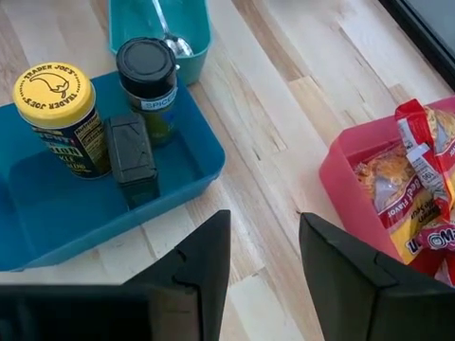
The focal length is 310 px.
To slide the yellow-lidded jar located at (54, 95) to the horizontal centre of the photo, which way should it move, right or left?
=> right
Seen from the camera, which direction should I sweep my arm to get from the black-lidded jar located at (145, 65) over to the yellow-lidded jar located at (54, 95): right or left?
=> left
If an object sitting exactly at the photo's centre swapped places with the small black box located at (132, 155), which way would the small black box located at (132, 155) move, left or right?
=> right
